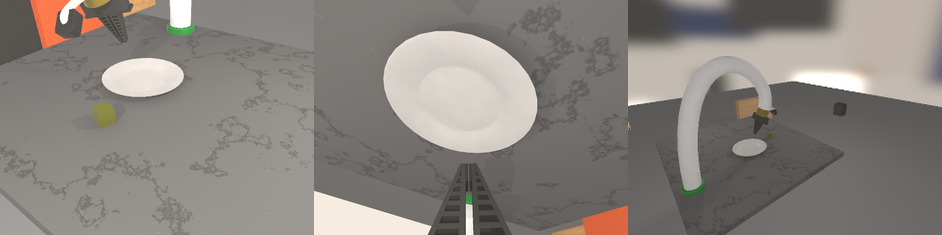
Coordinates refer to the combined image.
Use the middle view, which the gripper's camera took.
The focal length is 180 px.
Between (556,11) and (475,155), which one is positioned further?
(475,155)

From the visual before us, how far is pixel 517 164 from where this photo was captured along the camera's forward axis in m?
0.322

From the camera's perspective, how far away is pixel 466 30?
0.573ft

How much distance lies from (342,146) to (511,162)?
0.375 m

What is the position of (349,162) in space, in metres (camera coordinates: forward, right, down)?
(0.470, -0.315, 0.119)

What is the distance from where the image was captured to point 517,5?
15.2cm

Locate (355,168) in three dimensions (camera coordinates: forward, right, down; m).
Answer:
(0.489, -0.312, 0.137)

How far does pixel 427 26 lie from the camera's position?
17.9 centimetres

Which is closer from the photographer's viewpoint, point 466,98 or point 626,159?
point 466,98

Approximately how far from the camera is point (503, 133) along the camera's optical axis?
25.3cm

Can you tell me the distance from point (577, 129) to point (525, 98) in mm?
93

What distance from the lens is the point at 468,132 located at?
278 millimetres

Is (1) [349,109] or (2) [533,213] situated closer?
(1) [349,109]

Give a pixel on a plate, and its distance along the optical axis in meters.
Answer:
[460,91], 0.225 meters

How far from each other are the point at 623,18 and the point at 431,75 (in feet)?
0.609

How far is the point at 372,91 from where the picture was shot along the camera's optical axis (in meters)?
0.262

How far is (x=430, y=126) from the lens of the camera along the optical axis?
0.910 ft

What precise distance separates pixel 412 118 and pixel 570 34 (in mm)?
220
